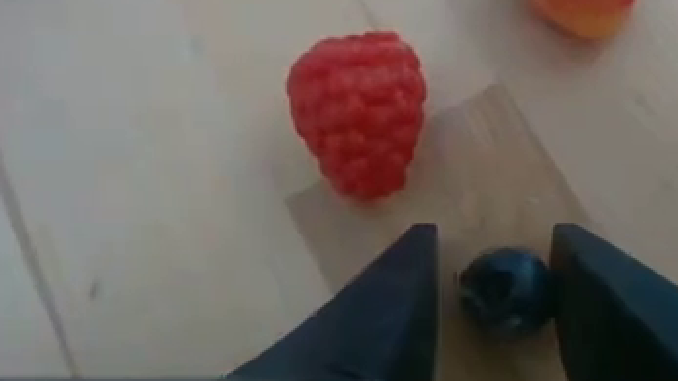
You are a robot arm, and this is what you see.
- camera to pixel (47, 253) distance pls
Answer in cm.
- Approximately 12.0cm.
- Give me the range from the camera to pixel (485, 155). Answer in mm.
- Approximately 113mm.
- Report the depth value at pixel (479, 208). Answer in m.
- Approximately 0.111m.
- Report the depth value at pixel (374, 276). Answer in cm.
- Approximately 8.4cm.
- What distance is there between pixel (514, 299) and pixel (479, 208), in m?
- Approximately 0.018m.
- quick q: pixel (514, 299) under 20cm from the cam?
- Yes.
